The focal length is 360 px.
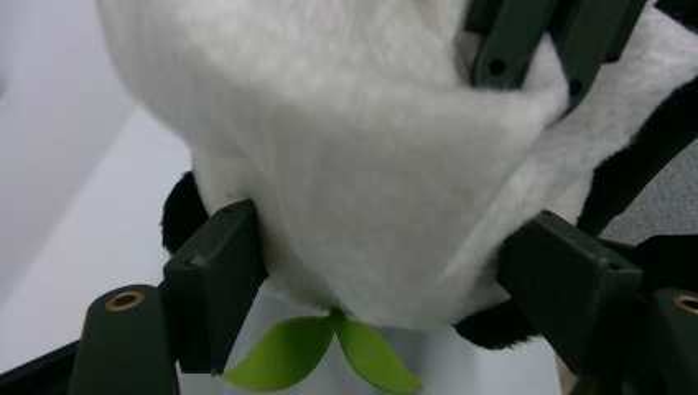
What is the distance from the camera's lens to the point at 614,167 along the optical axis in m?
0.367

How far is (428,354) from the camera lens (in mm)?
156

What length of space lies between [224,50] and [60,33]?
0.277 m

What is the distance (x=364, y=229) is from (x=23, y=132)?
237 mm

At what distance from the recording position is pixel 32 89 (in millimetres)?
228

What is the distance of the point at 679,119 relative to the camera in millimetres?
302

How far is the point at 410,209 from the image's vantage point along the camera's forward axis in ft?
0.254

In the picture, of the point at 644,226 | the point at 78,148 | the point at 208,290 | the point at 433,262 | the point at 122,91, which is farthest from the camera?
the point at 644,226

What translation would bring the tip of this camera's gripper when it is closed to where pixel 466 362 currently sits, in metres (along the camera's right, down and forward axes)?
(0.041, 0.064, 0.041)

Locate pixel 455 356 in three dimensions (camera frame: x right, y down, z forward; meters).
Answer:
(0.046, 0.069, 0.155)

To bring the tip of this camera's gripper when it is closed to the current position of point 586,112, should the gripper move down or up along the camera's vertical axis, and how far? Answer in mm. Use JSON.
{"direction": "up", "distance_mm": 27}

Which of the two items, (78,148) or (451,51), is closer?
(451,51)

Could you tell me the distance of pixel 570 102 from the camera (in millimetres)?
72

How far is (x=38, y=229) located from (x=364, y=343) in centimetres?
18.1

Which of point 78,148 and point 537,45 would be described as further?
point 78,148

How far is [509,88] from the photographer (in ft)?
0.233

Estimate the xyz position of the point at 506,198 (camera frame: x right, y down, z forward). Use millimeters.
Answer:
(35, 0, 79)

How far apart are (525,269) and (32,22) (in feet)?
1.190

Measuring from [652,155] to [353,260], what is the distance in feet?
1.258

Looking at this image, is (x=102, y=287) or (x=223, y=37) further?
(x=102, y=287)

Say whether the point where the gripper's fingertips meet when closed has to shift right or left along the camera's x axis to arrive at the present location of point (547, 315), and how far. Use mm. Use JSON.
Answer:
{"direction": "right", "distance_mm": 31}

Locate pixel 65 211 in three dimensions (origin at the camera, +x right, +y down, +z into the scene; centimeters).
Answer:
(-14.8, 0.7, 18.4)

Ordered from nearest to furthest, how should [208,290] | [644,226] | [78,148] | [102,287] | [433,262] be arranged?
1. [208,290]
2. [433,262]
3. [102,287]
4. [78,148]
5. [644,226]

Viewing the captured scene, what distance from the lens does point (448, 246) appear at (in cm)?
8.2

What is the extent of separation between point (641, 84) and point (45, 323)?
0.226m

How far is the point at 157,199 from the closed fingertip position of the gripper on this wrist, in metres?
0.137

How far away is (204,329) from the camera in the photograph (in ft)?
0.220
